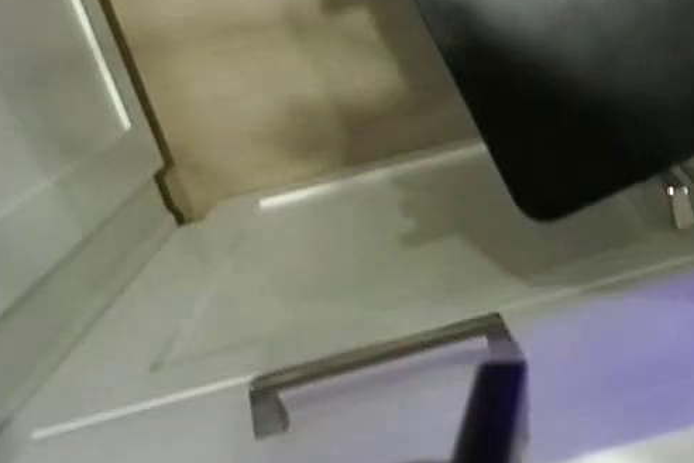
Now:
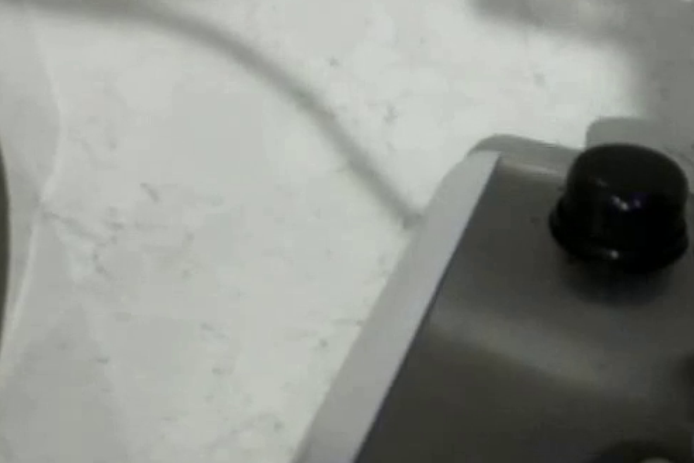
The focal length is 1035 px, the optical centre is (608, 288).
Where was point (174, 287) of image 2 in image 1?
out of view
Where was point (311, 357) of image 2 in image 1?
out of view
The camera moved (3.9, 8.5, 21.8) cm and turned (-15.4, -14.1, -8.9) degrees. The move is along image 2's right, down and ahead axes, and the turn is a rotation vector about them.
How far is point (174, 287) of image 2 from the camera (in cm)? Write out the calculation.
In image 1: out of view, so can't triangulate
Estimated depth ≈ 31.1 cm
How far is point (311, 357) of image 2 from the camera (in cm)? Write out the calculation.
In image 1: out of view, so can't triangulate
Estimated depth ≈ 32.0 cm
